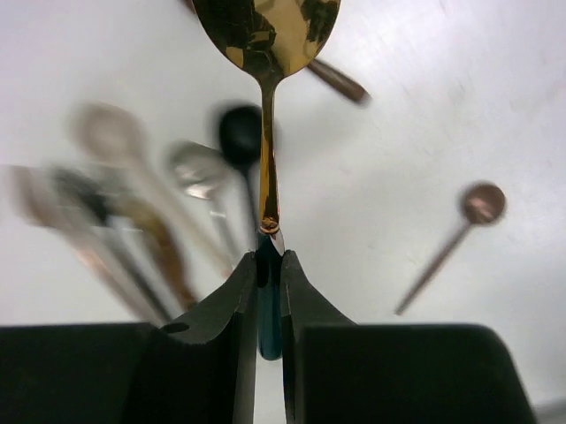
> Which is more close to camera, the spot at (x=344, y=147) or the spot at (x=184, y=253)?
The spot at (x=344, y=147).
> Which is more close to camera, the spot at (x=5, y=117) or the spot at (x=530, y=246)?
The spot at (x=530, y=246).
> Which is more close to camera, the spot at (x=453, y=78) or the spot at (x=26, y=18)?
The spot at (x=453, y=78).
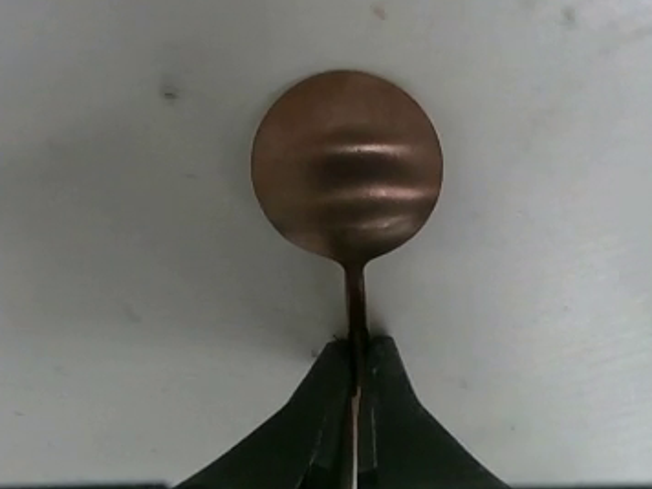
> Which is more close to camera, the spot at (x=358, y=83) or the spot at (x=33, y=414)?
The spot at (x=358, y=83).
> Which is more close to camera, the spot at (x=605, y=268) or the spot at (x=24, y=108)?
The spot at (x=24, y=108).
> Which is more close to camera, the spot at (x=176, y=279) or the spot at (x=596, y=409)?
The spot at (x=176, y=279).
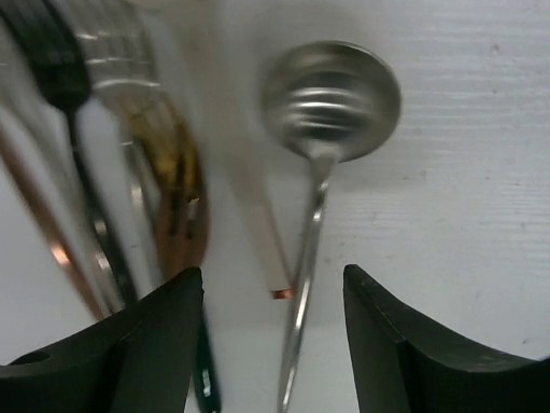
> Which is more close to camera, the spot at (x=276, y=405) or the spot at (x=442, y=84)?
The spot at (x=442, y=84).
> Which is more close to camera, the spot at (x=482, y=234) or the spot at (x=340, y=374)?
The spot at (x=482, y=234).
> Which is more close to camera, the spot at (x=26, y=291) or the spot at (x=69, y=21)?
The spot at (x=69, y=21).
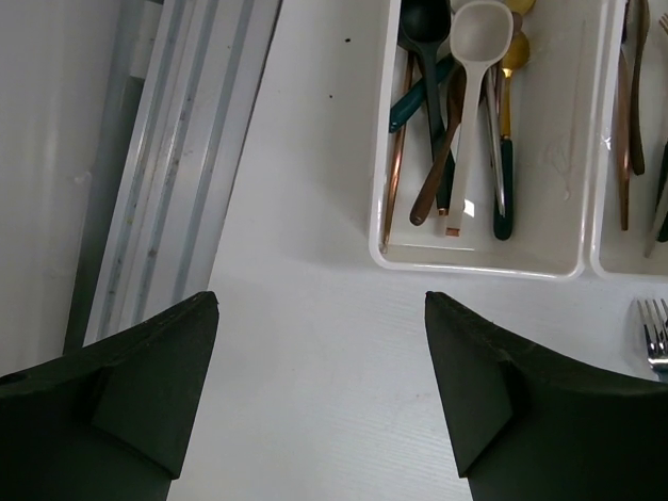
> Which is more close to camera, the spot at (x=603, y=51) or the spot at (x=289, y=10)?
The spot at (x=603, y=51).
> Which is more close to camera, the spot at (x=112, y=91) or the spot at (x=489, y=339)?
The spot at (x=489, y=339).
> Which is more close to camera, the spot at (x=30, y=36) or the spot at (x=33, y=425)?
The spot at (x=33, y=425).
